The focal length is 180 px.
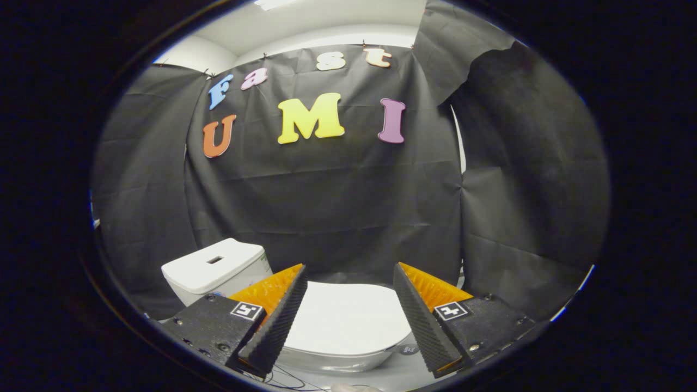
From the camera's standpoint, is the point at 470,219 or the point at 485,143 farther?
the point at 470,219

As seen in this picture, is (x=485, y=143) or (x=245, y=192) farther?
(x=245, y=192)

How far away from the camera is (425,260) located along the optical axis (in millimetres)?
966

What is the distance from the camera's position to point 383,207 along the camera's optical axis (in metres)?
1.026

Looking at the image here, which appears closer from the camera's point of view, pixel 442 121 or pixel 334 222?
pixel 442 121

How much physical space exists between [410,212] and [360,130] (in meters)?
0.623

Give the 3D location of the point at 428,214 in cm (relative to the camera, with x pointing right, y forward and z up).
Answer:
(43.8, 96.3, -10.3)

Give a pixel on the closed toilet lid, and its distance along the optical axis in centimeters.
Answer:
(348,319), 38.2 centimeters

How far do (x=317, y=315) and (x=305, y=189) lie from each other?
766 millimetres

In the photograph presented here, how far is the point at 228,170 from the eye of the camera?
0.944 metres

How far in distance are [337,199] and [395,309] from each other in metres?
0.736

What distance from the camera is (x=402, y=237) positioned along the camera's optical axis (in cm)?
103.9

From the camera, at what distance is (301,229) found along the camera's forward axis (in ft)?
3.423

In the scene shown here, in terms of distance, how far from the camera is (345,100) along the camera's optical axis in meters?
0.879

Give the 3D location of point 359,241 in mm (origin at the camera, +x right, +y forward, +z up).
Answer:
(38, 1068, -313)

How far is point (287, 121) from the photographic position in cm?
90.0

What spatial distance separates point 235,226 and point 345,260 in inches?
32.26

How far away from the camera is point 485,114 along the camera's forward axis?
0.485m
